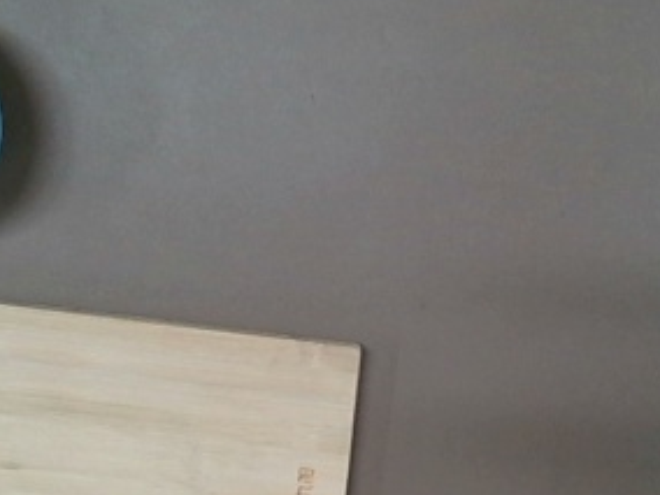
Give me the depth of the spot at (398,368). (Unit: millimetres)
~584 millimetres

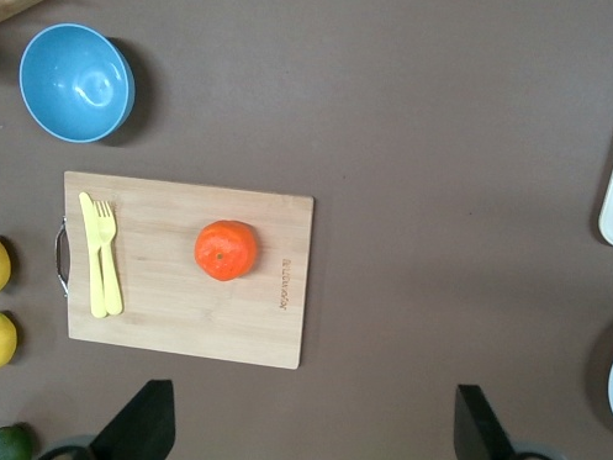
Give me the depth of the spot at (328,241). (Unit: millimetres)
~628 millimetres

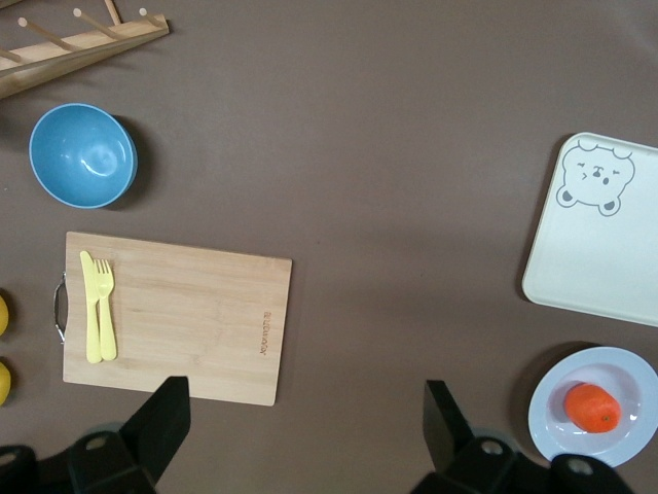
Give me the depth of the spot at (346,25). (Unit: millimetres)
~553 millimetres

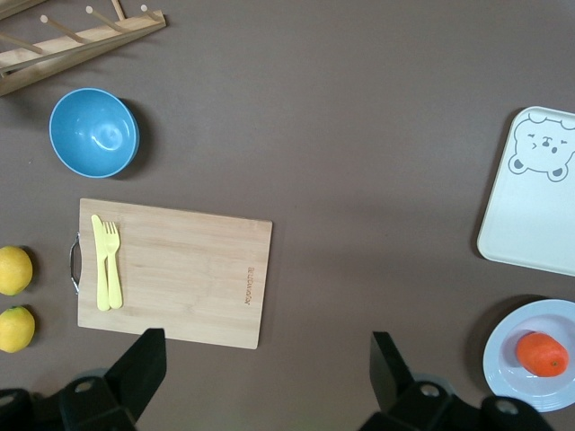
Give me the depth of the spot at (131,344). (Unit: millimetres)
~644 millimetres

